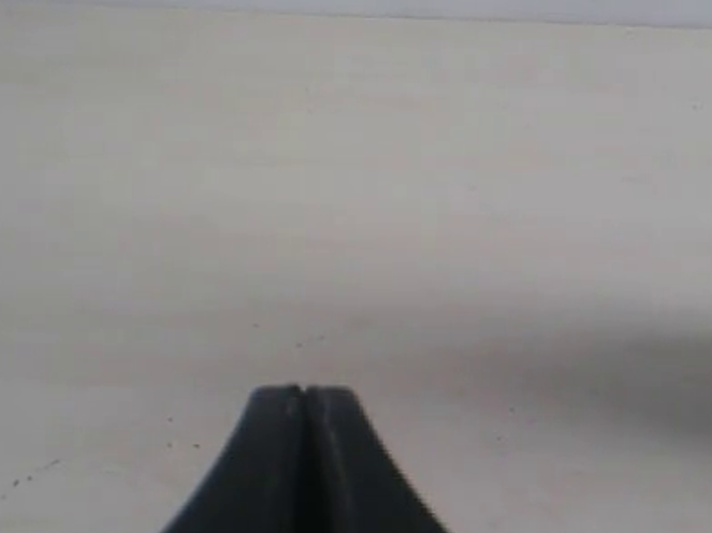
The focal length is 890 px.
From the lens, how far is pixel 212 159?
1.615 feet

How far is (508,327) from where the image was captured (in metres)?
0.397

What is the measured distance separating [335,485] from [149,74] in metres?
0.517

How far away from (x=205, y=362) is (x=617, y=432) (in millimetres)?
165

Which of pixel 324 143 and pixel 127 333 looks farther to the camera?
pixel 324 143

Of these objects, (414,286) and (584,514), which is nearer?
(584,514)

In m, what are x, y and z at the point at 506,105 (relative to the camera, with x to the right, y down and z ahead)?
(0.094, -0.101, 0.558)

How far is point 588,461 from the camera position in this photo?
343 mm

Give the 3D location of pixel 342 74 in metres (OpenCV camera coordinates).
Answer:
(-0.009, -0.127, 0.583)

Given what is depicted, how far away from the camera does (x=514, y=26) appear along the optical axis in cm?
65.6

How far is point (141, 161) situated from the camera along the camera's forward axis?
1.598ft

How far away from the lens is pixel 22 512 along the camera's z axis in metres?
0.310

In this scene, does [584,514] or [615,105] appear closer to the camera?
[584,514]

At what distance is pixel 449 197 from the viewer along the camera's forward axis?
0.475 meters

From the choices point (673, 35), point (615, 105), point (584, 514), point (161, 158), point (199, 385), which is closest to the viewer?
point (584, 514)

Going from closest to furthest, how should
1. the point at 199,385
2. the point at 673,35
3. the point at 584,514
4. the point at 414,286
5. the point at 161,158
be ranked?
the point at 584,514 < the point at 199,385 < the point at 414,286 < the point at 161,158 < the point at 673,35

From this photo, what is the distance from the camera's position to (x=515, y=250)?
44.2cm

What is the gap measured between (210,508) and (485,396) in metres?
0.288

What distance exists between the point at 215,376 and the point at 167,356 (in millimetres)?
24

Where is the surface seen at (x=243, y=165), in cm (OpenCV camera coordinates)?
(-6.3, -5.6, 49.1)

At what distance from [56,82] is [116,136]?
0.083 meters

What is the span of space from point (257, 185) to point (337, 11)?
0.240 m

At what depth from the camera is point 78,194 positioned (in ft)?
1.508
